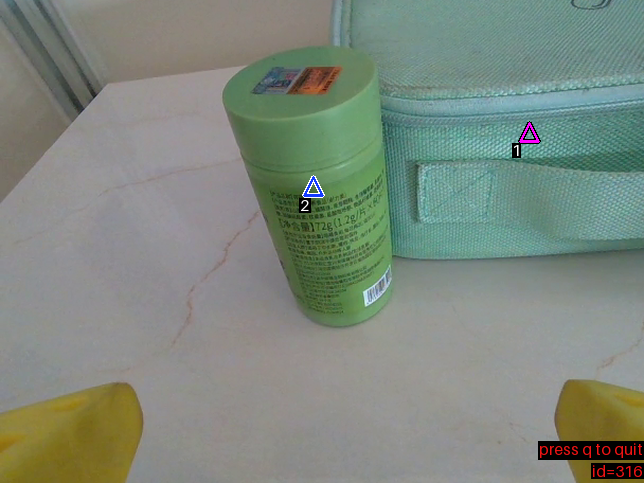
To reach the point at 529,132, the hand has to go right.
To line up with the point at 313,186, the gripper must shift left.
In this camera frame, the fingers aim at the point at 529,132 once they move up.
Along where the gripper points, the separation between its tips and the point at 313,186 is 2.4 inches.
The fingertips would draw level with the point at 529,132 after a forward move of 3.4 inches.
